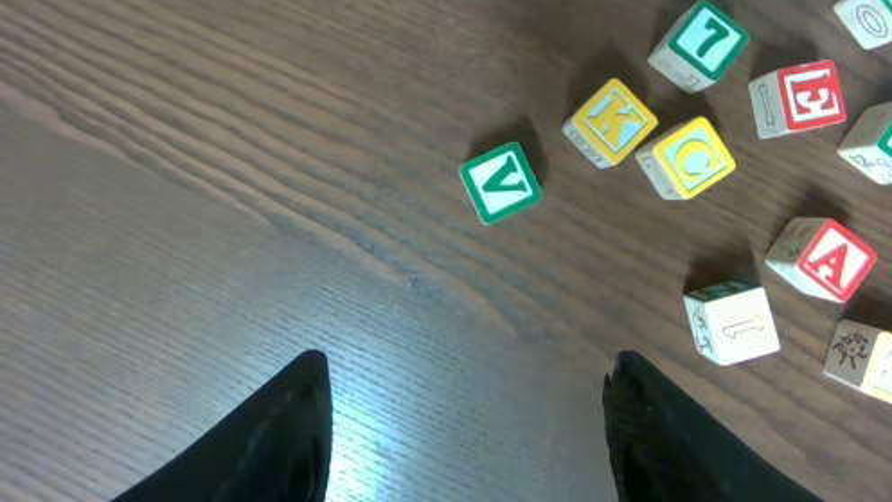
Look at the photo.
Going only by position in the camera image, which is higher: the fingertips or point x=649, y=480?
the fingertips
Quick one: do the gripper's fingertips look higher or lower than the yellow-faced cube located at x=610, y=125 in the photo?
lower
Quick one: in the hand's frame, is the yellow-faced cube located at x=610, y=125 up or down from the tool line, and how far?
down: 0.025 m
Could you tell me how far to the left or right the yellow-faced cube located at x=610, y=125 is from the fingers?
right: 0.068 m
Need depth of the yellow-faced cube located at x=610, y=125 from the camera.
about 0.271 m
